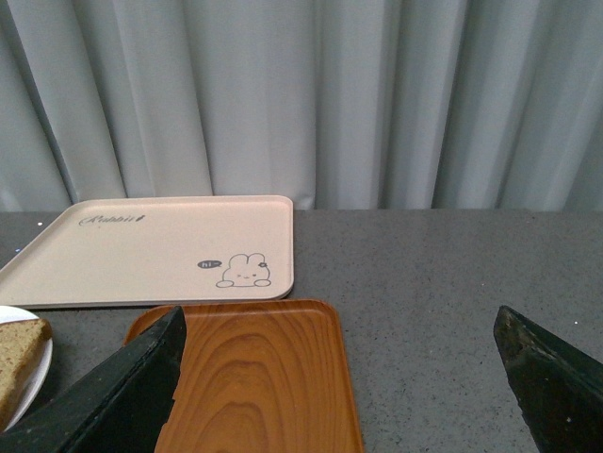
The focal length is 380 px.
[request] Give the horizontal offset in the image from the fingertips to the plate at (x=40, y=385). (in millimetres)
[reply] left: 237
[request] How far does the TCP still need to travel forward to reach the level of the plate at (x=40, y=385), in millimetres? Digits only.
[reply] 137
[request] What is the distance that the fingertips are from the wood-grain tray at (x=255, y=387), in millimetres? Digits only.
[reply] 277
[request] Up or down in the image to point at the plate at (x=40, y=385)?
[reply] down
